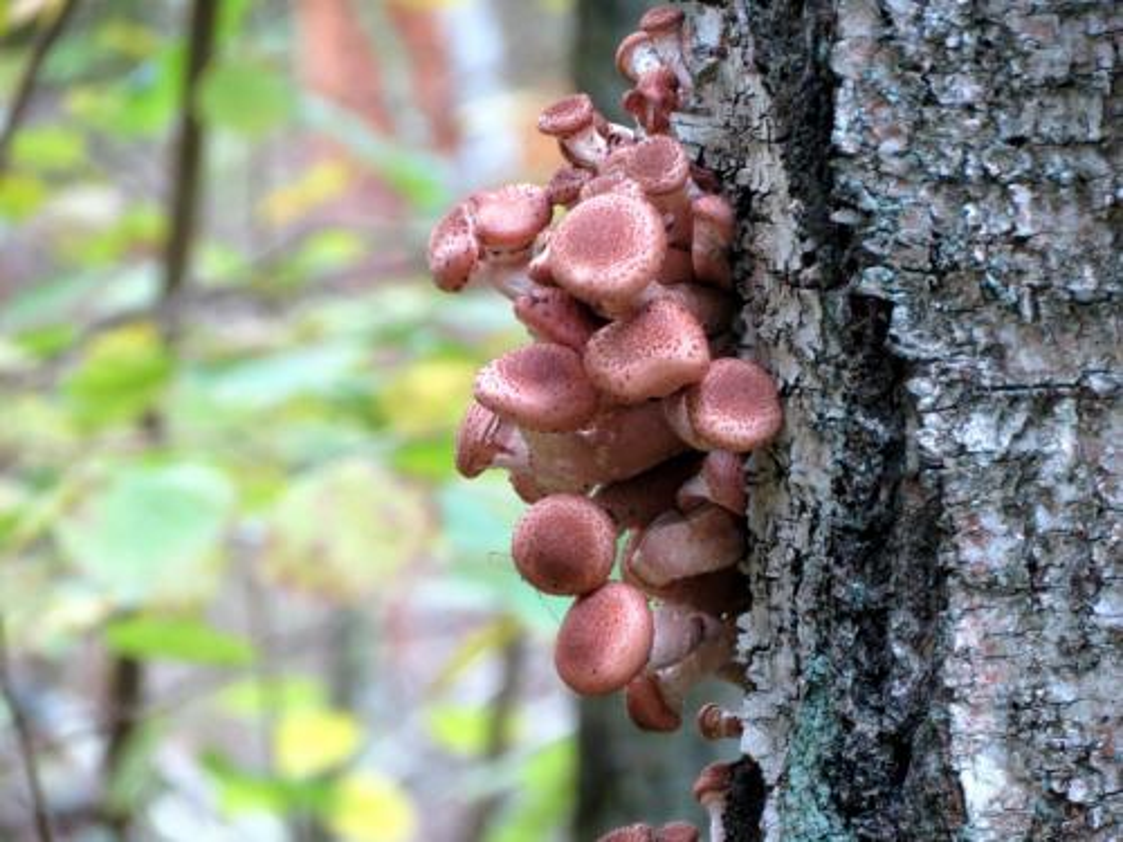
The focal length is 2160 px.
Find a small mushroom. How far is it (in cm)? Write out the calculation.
Position in the image: (647, 353)
Endpoints: (589, 376), (704, 333)
Apparent size = √((704 - 589)² + (376 - 333)²) = 123 px
True size ≈ 3.2 cm
Distance from the camera = focal length · true size / apparent size = 2160 · 3.2 / 123 = 56.2 cm
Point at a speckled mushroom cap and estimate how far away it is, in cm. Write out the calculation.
Position in the image: (537, 389)
Endpoints: (477, 376), (596, 398)
Apparent size = √((596 - 477)² + (398 - 376)²) = 121 px
True size ≈ 3.3 cm
Distance from the camera = focal length · true size / apparent size = 2160 · 3.3 / 121 = 58.9 cm
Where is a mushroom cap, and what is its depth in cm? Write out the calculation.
Position in the image: (609, 250)
Endpoints: (573, 295), (647, 203)
Apparent size = √((647 - 573)² + (295 - 203)²) = 118 px
True size ≈ 3.1 cm
Distance from the camera = focal length · true size / apparent size = 2160 · 3.1 / 118 = 56.7 cm
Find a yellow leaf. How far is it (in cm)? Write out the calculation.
Position in the image: (427, 396)
Endpoints: (389, 421), (475, 369)
Apparent size = √((475 - 389)² + (421 - 369)²) = 100 px
True size ≈ 6.4 cm
Distance from the camera = focal length · true size / apparent size = 2160 · 6.4 / 100 = 138.2 cm
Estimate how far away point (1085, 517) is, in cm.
53.5
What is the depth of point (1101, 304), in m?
0.53
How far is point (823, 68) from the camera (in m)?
0.55
